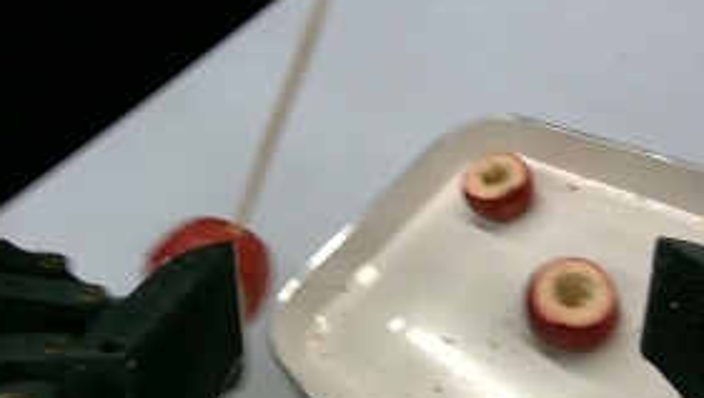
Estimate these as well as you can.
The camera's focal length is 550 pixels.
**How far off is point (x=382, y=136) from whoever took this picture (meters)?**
0.315 meters

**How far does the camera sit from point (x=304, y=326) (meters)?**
0.232 meters

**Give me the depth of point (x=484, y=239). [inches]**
8.9 inches

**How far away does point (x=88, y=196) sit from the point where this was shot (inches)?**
16.7 inches

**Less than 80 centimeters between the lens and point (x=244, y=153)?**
yes

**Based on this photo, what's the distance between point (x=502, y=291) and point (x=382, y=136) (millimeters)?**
139 millimeters

